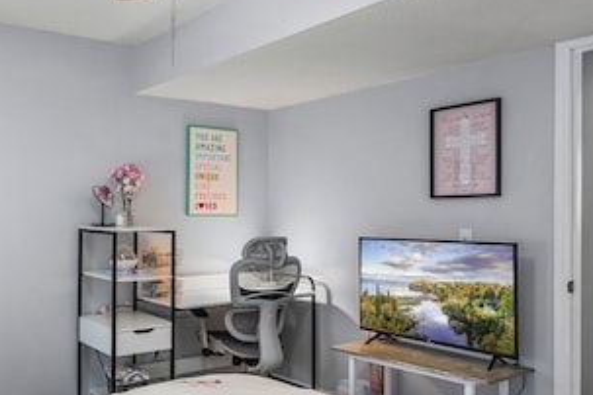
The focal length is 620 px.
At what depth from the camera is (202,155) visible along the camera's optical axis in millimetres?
4317

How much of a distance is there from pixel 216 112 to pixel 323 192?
957 mm

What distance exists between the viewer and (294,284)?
3.87 m

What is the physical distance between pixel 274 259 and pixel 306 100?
44.4 inches

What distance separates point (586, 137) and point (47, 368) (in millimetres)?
3719

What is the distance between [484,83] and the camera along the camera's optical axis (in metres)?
3.47

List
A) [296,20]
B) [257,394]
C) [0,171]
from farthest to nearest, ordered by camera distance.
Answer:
[0,171], [296,20], [257,394]

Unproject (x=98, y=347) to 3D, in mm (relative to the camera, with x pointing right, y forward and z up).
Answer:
(-1139, 3407, -861)

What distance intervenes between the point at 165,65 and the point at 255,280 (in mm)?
1397

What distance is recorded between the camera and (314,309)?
4245mm

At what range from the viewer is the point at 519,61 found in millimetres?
3325

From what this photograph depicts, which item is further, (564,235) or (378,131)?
(378,131)

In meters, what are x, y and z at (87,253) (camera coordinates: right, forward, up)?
(-1.31, 3.73, -0.35)

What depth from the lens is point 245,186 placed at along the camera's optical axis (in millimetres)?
4595

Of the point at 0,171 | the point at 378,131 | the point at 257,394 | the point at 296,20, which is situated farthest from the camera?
the point at 378,131

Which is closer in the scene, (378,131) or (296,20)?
(296,20)

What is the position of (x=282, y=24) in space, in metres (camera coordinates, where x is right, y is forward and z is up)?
(-0.07, 2.86, 0.78)

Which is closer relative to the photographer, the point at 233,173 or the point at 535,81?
the point at 535,81

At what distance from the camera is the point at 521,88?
3319 millimetres

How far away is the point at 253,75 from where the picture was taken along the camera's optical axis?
354 centimetres

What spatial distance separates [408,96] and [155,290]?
6.39 feet

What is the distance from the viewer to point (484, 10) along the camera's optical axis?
2.61 metres

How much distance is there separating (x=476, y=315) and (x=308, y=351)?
1.49 m
